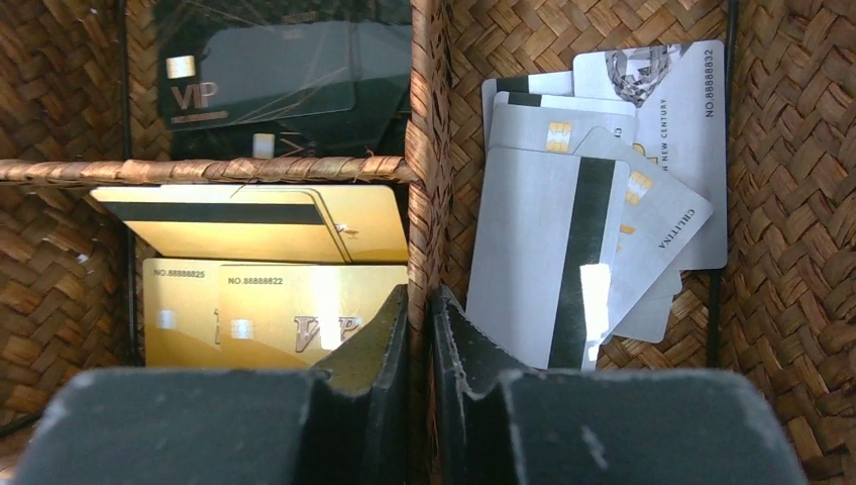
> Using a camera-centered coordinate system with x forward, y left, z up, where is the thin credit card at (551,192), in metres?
(0.178, -0.051, 0.021)
